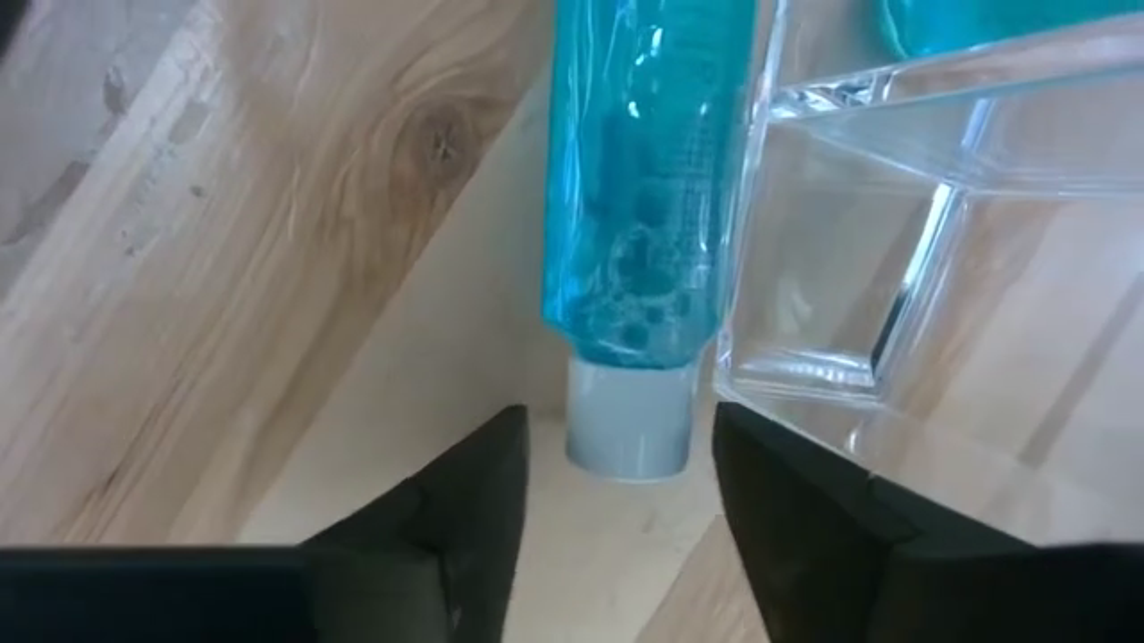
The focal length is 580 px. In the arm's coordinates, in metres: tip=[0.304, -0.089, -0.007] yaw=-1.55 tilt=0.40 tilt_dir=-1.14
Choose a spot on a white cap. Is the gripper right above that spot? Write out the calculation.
White cap: pixel (630, 402)
Spot straight below the gripper: (629, 427)
Offset right in the image ≈ -0.006 m
Offset up in the image ≈ 0.009 m
Image right, in the arm's axes = (cos(yaw), sin(yaw)) = (cos(-1.55), sin(-1.55)) = (0.021, -1.000)
Image up, in the arm's axes = (-sin(yaw), cos(yaw)) = (1.000, 0.021)
Move = offset right × image right + offset up × image up = -0.006 × (0.021, -1.000) + 0.009 × (1.000, 0.021) = (0.009, 0.006) m
Goal = tip + move = (0.304, -0.089) + (0.009, 0.006) = (0.313, -0.083) m
Length of the move = √(0.009² + 0.006²) = 0.011 m
Lined up (within 0.02 m)? 0.011 < 0.02, so yes
